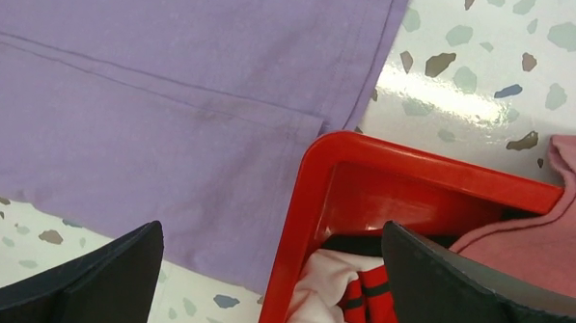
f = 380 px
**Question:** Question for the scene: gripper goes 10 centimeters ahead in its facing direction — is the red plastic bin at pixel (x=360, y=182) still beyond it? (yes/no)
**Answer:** No

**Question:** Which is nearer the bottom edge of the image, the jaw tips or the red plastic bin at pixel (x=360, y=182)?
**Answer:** The jaw tips

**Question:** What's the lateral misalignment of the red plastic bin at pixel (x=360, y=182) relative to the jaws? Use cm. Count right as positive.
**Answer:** +5.8

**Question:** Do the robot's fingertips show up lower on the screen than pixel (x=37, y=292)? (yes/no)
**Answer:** No

